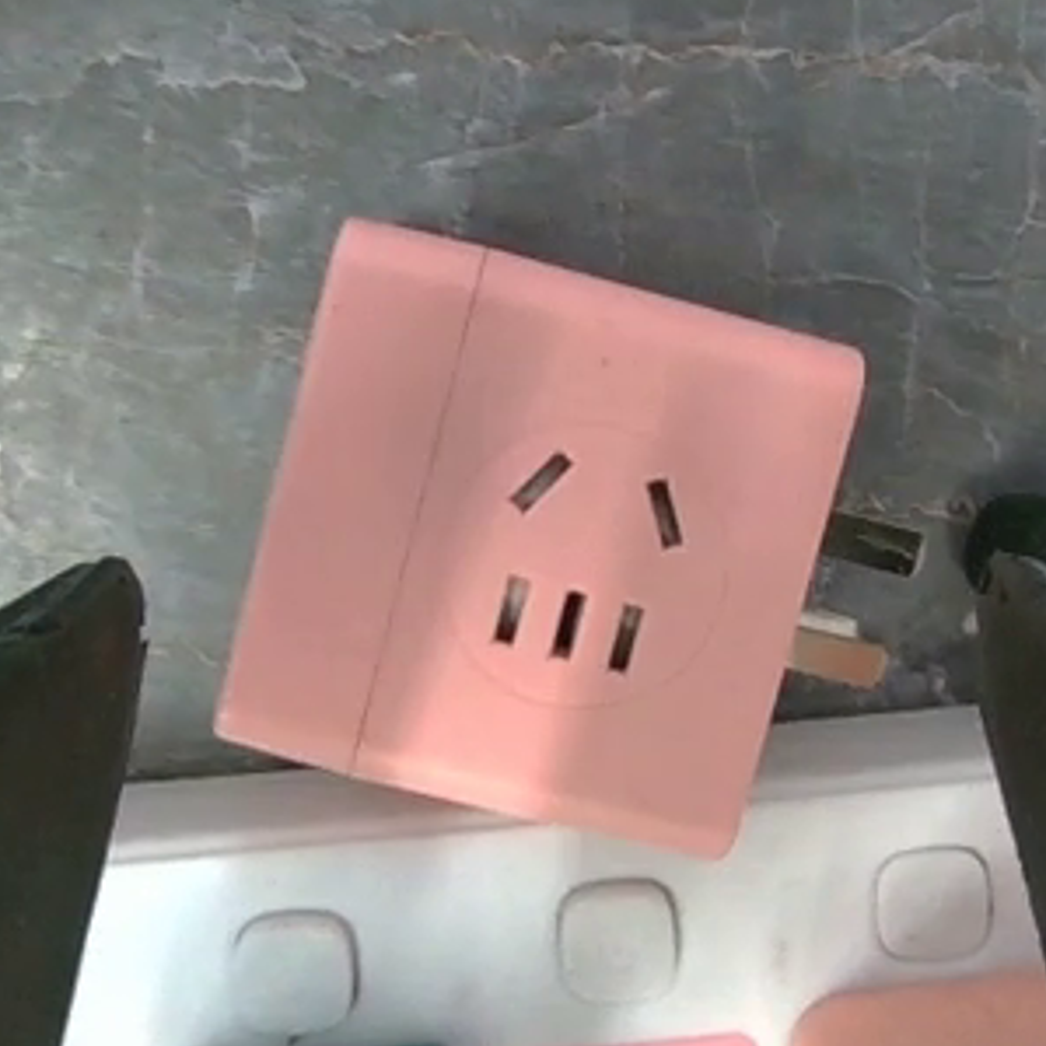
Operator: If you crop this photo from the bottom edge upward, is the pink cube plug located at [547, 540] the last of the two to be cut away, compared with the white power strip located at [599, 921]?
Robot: Yes.
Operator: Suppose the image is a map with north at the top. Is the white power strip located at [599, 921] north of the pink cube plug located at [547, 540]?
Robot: No.
